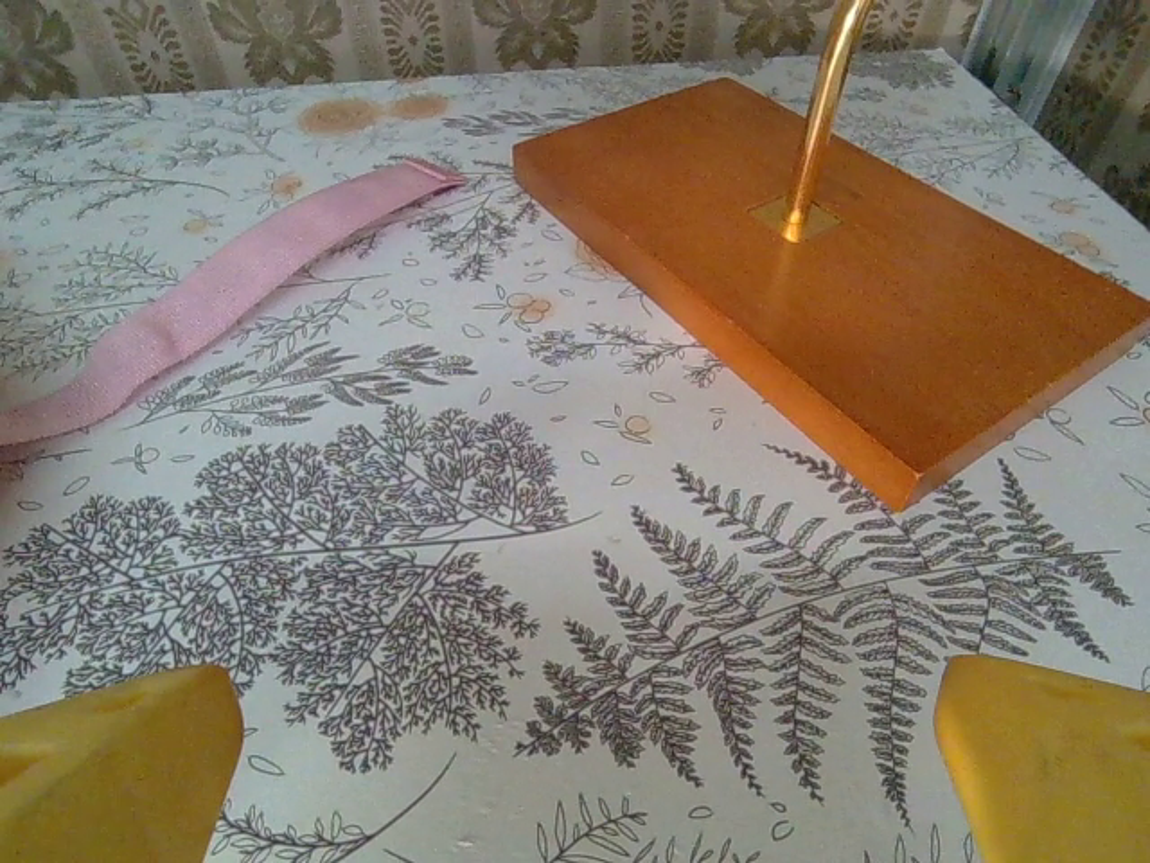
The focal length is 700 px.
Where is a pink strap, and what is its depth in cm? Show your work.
Location: (234, 288)
Opposite edges: (201, 263), (238, 319)
Apparent size = √((238 - 201)² + (319 - 263)²) = 67 px
Physical size ≈ 2.4 cm
Distance = focal length · physical size / apparent size = 700 · 2.4 / 67 = 25.1 cm
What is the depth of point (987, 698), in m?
0.083
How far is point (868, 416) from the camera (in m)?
0.196
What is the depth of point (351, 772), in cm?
15.2
